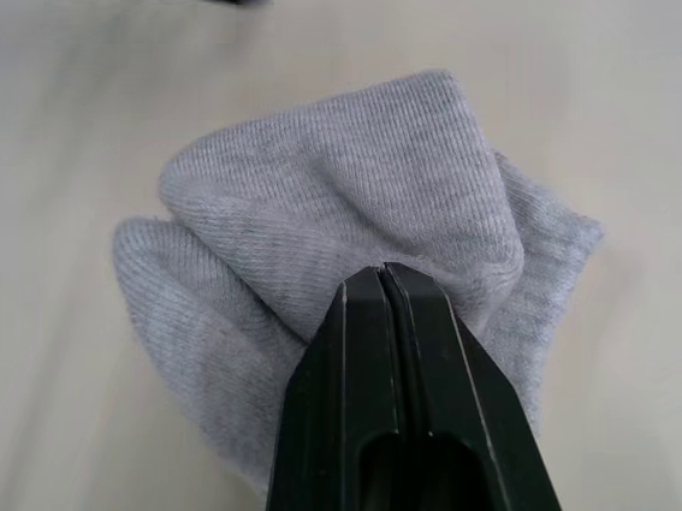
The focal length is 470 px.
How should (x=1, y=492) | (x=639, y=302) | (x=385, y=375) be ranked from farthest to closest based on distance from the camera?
(x=1, y=492) > (x=639, y=302) > (x=385, y=375)

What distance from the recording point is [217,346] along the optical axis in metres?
0.092

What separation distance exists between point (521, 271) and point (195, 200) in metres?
0.072

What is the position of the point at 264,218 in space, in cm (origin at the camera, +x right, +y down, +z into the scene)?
(-1.7, -0.8, 10.4)

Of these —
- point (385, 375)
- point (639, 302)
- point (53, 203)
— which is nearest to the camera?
point (385, 375)

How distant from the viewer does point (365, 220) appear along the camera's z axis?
10.5 cm

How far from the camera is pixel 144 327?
94mm

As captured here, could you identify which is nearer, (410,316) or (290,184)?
(410,316)

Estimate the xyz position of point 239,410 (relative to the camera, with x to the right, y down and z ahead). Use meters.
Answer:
(-0.019, 0.029, 0.088)

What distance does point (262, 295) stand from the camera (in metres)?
0.100

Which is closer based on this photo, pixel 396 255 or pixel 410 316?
pixel 410 316

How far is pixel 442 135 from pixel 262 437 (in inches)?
2.91

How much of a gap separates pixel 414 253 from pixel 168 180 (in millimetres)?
60

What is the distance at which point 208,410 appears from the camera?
90 mm

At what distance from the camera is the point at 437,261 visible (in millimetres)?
97

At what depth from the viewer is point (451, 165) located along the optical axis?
10.3cm

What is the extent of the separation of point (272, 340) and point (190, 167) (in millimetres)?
48

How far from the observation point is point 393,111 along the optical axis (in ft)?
0.373

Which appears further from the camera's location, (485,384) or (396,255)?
(396,255)

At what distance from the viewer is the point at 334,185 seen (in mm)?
109

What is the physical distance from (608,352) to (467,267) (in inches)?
1.33

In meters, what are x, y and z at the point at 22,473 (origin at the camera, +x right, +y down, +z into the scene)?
(-0.091, 0.062, 0.135)
